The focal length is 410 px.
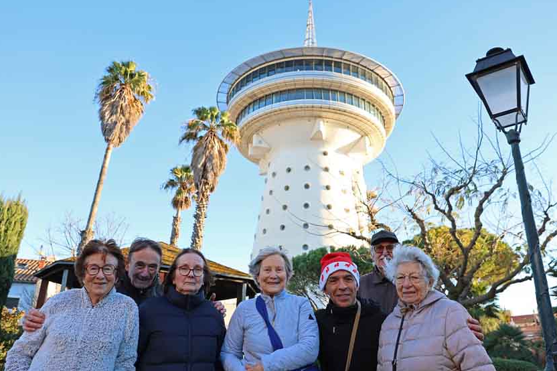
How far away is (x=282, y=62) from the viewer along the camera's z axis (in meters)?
33.2

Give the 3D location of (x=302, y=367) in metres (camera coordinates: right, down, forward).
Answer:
(0.17, 1.27, 2.89)

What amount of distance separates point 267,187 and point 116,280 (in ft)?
97.0

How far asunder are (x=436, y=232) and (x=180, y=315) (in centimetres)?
1153

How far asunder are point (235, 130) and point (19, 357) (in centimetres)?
2110

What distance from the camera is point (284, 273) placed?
127 inches

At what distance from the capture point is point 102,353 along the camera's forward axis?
8.91 ft

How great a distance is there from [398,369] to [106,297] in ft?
6.70

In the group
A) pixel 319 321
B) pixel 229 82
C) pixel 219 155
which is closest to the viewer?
pixel 319 321

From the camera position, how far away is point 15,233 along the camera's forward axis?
14.6 meters

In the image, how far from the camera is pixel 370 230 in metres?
11.1

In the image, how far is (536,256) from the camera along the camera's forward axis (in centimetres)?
346

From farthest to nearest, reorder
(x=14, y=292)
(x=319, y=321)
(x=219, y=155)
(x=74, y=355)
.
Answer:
(x=14, y=292), (x=219, y=155), (x=319, y=321), (x=74, y=355)

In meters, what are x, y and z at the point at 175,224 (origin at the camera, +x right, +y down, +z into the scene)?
(-6.79, 2.57, 27.21)

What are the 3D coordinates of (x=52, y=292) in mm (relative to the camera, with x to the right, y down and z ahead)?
(-16237, 7719, 29698)

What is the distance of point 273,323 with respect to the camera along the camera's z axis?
3009 millimetres

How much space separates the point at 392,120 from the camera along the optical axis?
37.7 metres

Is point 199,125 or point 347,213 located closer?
point 199,125

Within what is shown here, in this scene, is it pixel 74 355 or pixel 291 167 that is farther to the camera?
pixel 291 167

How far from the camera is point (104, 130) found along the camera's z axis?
1869 cm

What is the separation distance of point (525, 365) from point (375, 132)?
81.6 ft

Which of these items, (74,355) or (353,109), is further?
(353,109)

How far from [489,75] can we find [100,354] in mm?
4057
